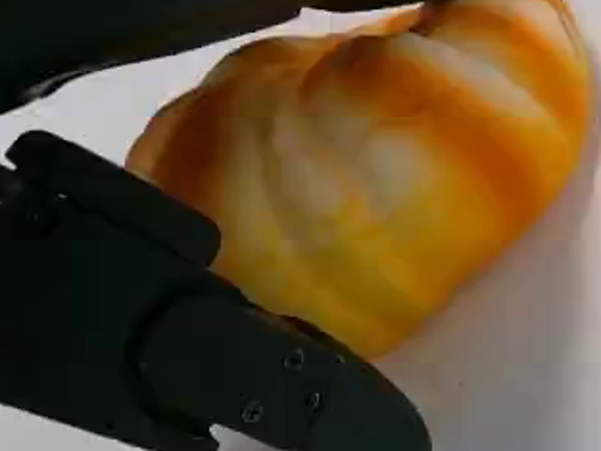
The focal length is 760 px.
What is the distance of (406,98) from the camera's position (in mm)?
123

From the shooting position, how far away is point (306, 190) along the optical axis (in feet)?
0.401

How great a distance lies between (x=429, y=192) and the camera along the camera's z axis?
0.122 meters

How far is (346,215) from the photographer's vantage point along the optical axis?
0.398ft

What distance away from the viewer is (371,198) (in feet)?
0.397

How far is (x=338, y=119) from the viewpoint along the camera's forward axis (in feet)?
0.407
